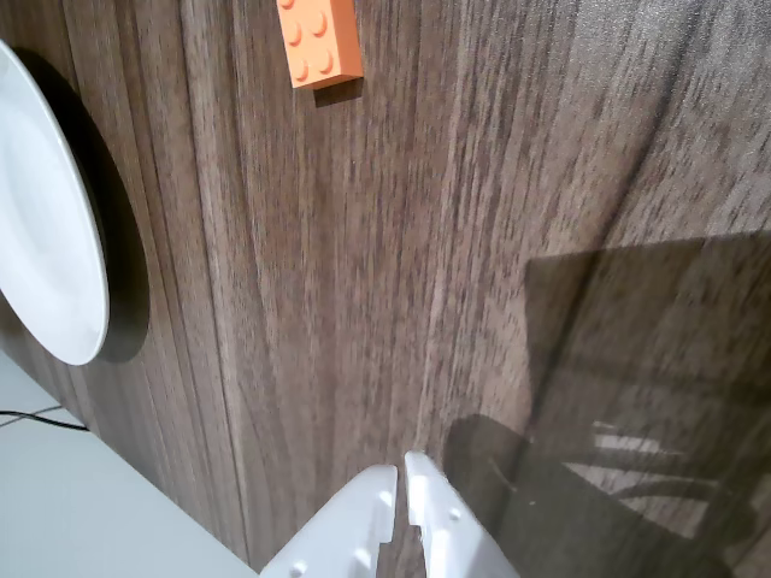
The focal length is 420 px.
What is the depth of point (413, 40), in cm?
10.4
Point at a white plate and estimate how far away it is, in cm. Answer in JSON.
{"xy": [52, 261], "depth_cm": 27.3}
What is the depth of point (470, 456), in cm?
13.5
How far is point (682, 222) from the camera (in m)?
0.086
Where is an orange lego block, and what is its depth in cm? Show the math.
Location: (317, 27)
Edge pixels: (286, 46), (356, 36)
Apparent size = √((356 - 286)² + (46 - 36)²) = 71 px
Actual size ≈ 1.9 cm
Depth = focal length × actual size / apparent size = 420 × 1.9 / 71 = 11.2 cm
